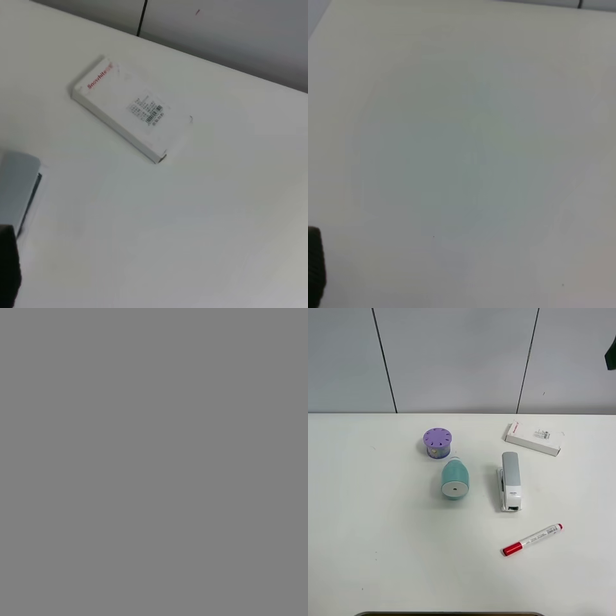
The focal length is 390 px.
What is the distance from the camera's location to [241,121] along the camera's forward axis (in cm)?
58.5

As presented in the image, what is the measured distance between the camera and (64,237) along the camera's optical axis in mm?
475

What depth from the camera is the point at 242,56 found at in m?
0.632

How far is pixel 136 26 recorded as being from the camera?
61.5 cm

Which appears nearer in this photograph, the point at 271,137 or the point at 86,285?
the point at 86,285

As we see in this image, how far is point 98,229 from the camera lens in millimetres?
486

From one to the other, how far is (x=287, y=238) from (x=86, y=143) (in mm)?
307

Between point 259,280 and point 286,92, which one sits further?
point 286,92

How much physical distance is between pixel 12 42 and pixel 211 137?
1.012ft

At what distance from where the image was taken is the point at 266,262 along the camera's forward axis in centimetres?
51.7

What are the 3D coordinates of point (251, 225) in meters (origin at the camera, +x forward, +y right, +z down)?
(0.530, 0.134, 0.099)

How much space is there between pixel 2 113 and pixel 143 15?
25.1cm

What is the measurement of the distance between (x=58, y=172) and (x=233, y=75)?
0.310 m

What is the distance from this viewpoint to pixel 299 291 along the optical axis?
0.512 m

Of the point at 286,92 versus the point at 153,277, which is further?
the point at 286,92

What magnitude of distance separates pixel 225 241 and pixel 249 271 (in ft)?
0.163

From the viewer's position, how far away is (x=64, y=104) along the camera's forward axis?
53.5cm

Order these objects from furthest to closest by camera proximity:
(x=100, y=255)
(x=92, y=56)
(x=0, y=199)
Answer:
(x=92, y=56) > (x=100, y=255) > (x=0, y=199)

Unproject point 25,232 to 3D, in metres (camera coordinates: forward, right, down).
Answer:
(0.453, -0.147, 0.090)

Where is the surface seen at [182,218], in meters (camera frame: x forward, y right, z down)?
(0.514, 0.038, 0.086)

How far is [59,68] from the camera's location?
21.72 inches

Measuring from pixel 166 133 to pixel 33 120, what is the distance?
0.175 m

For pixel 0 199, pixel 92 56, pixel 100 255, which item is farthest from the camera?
pixel 92 56
